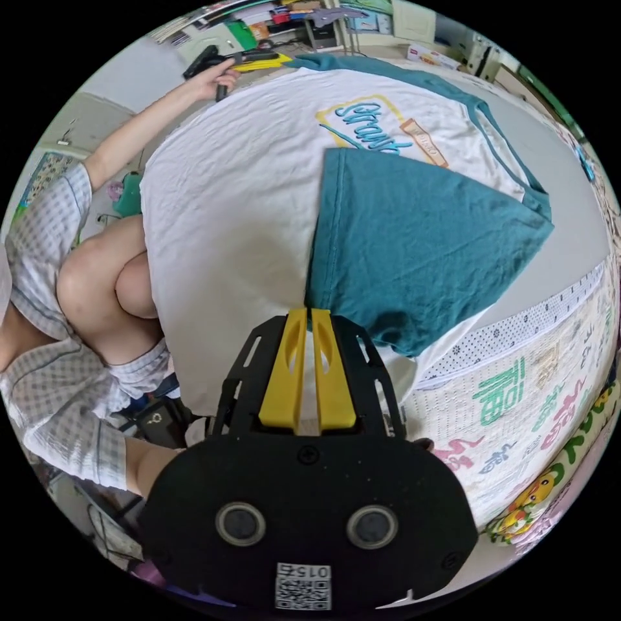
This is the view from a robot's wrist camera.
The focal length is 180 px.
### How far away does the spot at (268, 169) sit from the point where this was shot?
17.7cm

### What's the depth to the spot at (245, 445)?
4.5cm

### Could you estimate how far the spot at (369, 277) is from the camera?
17.4cm

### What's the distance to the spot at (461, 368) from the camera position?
17.1cm

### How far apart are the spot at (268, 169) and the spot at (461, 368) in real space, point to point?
33.5cm

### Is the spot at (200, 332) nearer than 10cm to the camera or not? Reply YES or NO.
NO

